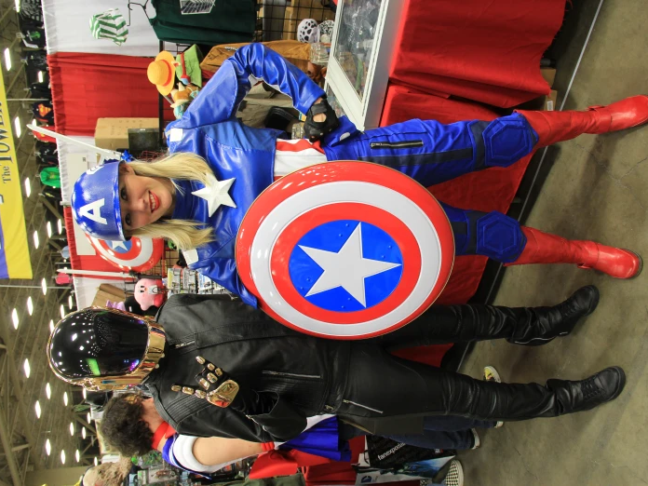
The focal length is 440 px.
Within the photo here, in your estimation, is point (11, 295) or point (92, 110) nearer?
point (92, 110)

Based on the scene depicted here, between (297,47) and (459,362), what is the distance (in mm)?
2912

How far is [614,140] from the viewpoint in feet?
6.89

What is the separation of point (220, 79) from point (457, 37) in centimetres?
121

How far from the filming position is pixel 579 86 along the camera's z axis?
2357mm

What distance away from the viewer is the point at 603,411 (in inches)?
79.0

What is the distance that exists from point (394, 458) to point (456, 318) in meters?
1.41

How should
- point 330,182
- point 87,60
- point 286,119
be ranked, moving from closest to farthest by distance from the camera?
1. point 330,182
2. point 286,119
3. point 87,60

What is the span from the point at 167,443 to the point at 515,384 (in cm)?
177

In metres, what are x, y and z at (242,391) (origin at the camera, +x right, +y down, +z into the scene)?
(-0.30, 0.56, 1.66)

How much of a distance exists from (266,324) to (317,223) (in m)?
0.52

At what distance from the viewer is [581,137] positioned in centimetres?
231

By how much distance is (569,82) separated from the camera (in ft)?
7.99

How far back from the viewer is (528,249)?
199 centimetres

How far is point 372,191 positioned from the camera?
151 cm

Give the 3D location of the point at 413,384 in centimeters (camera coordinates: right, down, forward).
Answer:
(39, 61, 190)

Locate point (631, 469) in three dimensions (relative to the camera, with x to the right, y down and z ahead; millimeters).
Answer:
(1292, 951, 1837)

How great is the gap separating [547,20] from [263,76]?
1.44 meters

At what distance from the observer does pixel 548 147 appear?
254 cm

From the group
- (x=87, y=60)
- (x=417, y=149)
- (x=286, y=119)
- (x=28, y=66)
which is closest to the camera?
(x=417, y=149)

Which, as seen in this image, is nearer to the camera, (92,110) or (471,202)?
(471,202)

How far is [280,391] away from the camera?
5.89 feet

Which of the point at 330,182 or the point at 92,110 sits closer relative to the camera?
the point at 330,182
